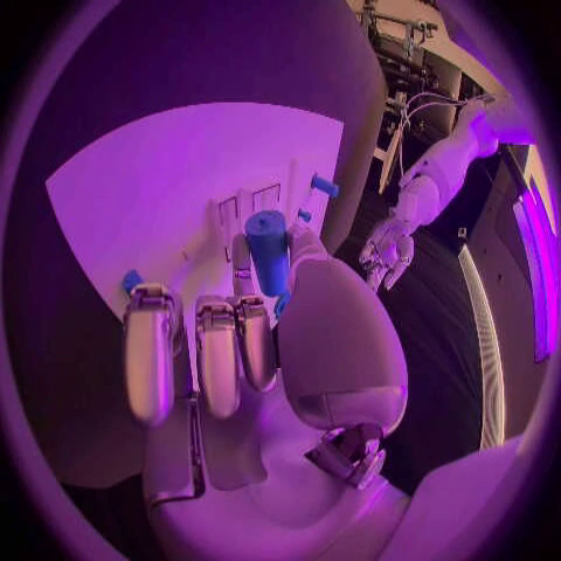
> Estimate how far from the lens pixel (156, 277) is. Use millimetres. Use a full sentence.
Pixel (156, 277) has a depth from the camera of 114 millimetres.
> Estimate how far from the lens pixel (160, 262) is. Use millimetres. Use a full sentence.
Pixel (160, 262) has a depth from the camera of 113 millimetres.
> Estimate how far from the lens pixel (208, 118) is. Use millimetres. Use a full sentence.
Pixel (208, 118) has a depth from the camera of 90 millimetres.
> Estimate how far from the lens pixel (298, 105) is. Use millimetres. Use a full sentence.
Pixel (298, 105) has a depth from the camera of 145 millimetres.
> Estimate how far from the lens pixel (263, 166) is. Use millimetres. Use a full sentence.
Pixel (263, 166) has a depth from the camera of 154 millimetres.
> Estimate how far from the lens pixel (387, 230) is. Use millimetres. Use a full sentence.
Pixel (387, 230) has a depth from the camera of 323 millimetres.
